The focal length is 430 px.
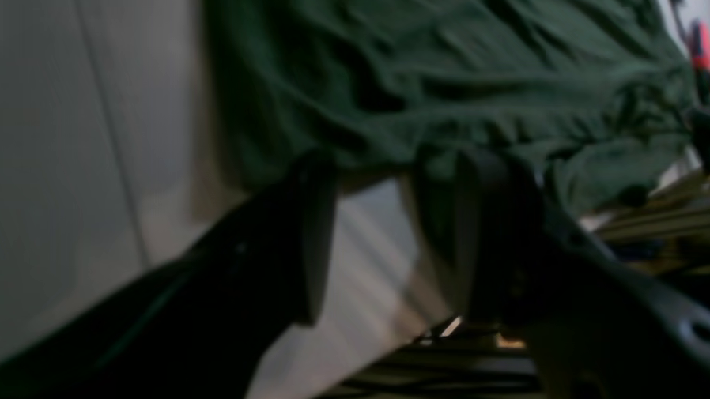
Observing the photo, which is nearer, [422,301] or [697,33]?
[422,301]

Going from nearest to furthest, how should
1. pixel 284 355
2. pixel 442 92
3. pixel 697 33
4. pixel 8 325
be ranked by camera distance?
1. pixel 8 325
2. pixel 284 355
3. pixel 442 92
4. pixel 697 33

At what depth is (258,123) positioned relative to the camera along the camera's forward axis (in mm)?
167

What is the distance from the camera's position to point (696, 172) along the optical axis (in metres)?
0.533

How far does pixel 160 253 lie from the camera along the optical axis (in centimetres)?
14.2

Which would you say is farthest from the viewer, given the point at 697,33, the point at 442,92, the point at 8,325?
the point at 697,33

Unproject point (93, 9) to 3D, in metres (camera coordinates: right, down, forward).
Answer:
(-0.080, -0.059, 0.141)

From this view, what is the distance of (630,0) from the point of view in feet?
1.513

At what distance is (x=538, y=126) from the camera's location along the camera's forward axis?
27.8cm

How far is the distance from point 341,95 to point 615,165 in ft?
0.887

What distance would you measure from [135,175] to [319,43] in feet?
0.303

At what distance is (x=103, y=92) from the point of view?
0.139 meters

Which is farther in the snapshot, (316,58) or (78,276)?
(316,58)

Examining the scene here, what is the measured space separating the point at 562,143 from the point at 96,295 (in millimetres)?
287

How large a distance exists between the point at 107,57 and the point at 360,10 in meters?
0.110

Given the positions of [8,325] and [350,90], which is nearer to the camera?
[8,325]

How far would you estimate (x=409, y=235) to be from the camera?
0.210 metres

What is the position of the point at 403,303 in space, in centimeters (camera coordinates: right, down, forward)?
(2.3, 4.8, 20.0)

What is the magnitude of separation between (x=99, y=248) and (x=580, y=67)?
0.355m

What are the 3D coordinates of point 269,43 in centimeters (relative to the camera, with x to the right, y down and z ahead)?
(-3.3, -6.2, 17.4)

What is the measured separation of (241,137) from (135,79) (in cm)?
3.7

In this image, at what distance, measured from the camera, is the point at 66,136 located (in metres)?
0.132

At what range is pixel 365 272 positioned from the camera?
0.193 meters
